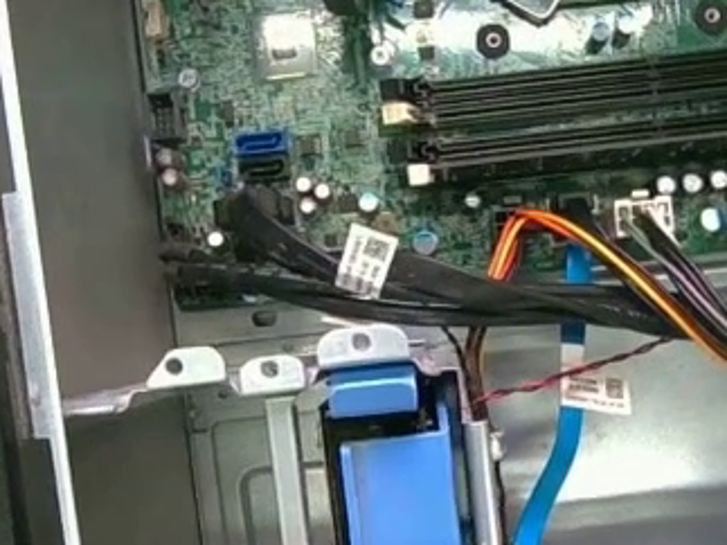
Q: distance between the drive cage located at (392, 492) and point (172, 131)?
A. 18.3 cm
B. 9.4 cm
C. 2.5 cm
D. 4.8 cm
A.
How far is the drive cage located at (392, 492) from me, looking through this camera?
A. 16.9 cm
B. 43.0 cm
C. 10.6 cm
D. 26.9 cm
A.
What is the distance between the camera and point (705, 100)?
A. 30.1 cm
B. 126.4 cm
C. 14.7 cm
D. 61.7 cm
A.
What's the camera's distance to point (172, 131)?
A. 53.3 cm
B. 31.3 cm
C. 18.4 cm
B.
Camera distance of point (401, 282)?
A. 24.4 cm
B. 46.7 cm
A.
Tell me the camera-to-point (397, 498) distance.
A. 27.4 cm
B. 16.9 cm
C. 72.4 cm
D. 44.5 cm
B.
